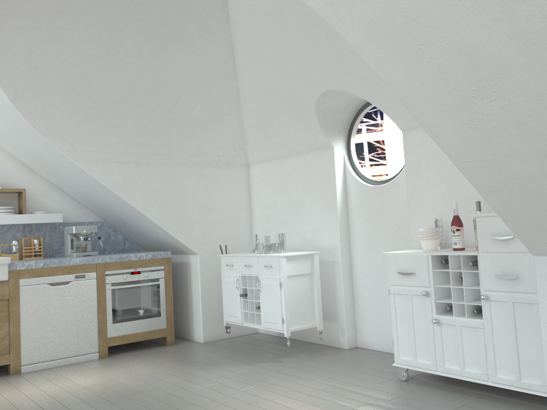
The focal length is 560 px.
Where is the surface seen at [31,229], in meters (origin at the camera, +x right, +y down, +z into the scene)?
(-2.57, 0.26, 5.86)

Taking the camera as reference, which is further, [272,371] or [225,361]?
[225,361]

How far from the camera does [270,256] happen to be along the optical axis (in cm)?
501

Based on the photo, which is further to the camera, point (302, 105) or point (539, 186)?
point (302, 105)

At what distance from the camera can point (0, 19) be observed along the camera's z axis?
364 cm

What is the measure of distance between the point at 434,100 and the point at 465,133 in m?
0.23

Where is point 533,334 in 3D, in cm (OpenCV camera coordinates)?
(150, 75, 330)

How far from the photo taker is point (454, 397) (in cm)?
365

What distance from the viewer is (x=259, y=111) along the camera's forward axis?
541cm

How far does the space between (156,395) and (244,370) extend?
0.85m

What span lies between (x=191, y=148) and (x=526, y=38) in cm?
417

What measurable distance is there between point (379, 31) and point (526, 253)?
184 cm

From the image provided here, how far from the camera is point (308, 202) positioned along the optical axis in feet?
18.3

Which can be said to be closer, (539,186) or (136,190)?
(539,186)

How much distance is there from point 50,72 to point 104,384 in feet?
8.21

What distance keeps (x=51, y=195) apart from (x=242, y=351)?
2.69m

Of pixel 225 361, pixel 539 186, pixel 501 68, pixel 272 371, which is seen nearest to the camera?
pixel 501 68

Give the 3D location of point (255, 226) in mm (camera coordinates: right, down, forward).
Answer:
(-199, 242, 6262)

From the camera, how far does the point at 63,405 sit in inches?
152

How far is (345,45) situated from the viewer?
4.19 meters

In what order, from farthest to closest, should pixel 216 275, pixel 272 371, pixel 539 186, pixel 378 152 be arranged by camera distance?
1. pixel 378 152
2. pixel 216 275
3. pixel 272 371
4. pixel 539 186

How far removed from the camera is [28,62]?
419 cm

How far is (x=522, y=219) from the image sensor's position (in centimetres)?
283
